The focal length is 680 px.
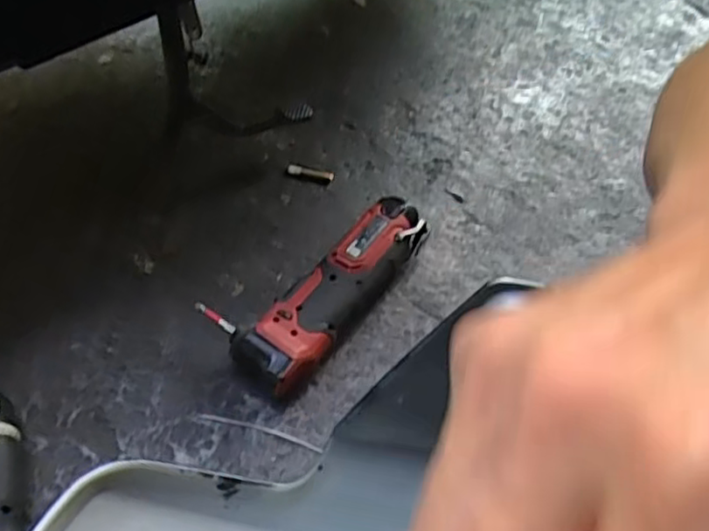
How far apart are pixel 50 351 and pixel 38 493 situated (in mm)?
121

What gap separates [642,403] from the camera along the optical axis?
0.103 metres

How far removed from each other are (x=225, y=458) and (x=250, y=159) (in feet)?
1.018

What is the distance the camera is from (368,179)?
73.4 cm

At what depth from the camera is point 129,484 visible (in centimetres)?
26.8

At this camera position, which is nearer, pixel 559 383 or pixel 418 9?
pixel 559 383

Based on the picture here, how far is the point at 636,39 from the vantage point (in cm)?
105.6

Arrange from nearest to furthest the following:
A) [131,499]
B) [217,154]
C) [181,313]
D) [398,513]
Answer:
[131,499], [398,513], [181,313], [217,154]

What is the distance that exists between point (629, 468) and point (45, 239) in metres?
0.638

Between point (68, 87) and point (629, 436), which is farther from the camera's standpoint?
point (68, 87)

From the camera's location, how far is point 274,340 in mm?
573

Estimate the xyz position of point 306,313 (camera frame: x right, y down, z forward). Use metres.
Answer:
(-0.042, 0.042, 0.590)

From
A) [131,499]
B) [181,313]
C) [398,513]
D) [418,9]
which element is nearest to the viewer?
[131,499]

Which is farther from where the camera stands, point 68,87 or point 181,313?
point 68,87

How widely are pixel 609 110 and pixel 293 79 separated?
1.394 feet

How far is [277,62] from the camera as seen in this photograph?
79.7 centimetres

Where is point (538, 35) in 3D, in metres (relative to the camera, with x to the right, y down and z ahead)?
(0.277, -0.346, 1.023)

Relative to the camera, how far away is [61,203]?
67.5 centimetres

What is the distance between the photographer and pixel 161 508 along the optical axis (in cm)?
27.6

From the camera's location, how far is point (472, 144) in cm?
79.6

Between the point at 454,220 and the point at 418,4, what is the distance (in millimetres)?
442

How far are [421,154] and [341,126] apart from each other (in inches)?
3.81

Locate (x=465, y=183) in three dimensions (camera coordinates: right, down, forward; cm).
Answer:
(12.4, -9.2, 76.2)
